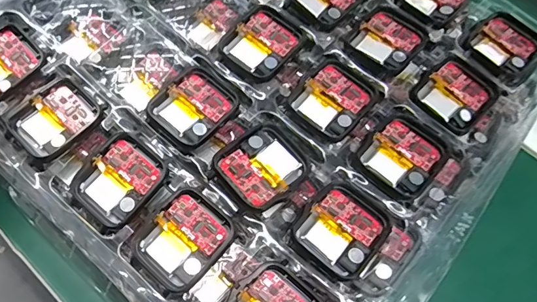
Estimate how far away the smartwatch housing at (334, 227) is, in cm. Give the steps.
Opposite edges: (309, 207), (371, 260)
Actual span: about 4.0 cm
Apparent span = sqrt((371 - 309)^2 + (260 - 207)^2) = 82 px
Focal length: about 410 px
Depth = focal length * actual span / apparent span = 410 * 4.0 / 82 = 20.0 cm
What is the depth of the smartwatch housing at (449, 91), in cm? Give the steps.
Opposite edges: (427, 72), (482, 115)
Actual span: about 3.9 cm
Apparent span = sqrt((482 - 427)^2 + (115 - 72)^2) = 70 px
Depth = focal length * actual span / apparent span = 410 * 3.9 / 70 = 22.8 cm
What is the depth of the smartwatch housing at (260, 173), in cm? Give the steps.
Opposite edges: (235, 196), (293, 142)
Actual span: about 3.9 cm
Apparent span = sqrt((293 - 235)^2 + (196 - 142)^2) = 79 px
Depth = focal length * actual span / apparent span = 410 * 3.9 / 79 = 20.2 cm
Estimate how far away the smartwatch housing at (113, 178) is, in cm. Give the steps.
Opposite edges: (151, 155), (89, 220)
Actual span: about 4.5 cm
Apparent span = sqrt((151 - 89)^2 + (220 - 155)^2) = 90 px
Depth = focal length * actual span / apparent span = 410 * 4.5 / 90 = 20.5 cm
